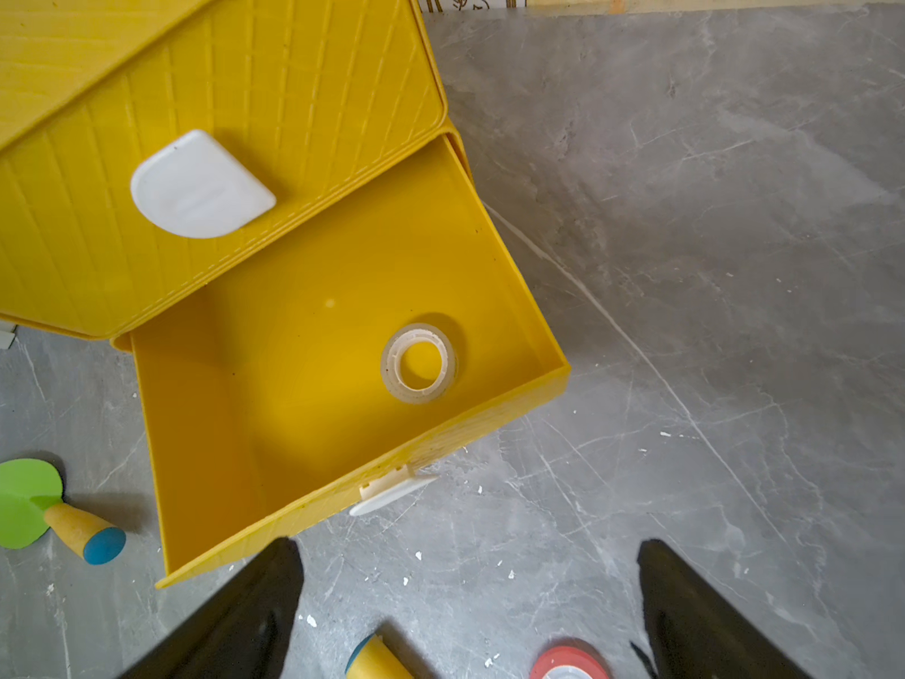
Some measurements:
I need to line up with the yellow handle at (93, 536). How far sideways in centimeters? A rough figure will do. Answer in JSON. Use signs: + is left.
=> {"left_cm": 28}
gripper axis vs the tape roll at (417, 333): inside 4 cm? Answer in JSON.
=> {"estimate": true}
what is distance of the yellow handle at (93, 536) to the camera
(in centimeters) A rough figure will do. Answer in JSON.
=> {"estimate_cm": 28}
Measured only along the gripper's pointing direction, how far away from the fingertips is the tape roll at (417, 333) in centimeters? A rough figure will do. Answer in JSON.
=> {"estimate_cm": 13}
How much do the fingers need to go left or right to get in line with the yellow plastic drawer at (277, 422) in centimeters? A rough figure will do. Answer in JSON. Positive means left.
=> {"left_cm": 11}
Tell me how far into the scene the yellow plastic drawer at (277, 422) sits, measured from the camera. (in centimeters) A rough figure will do. Answer in JSON.
=> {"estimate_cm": 22}
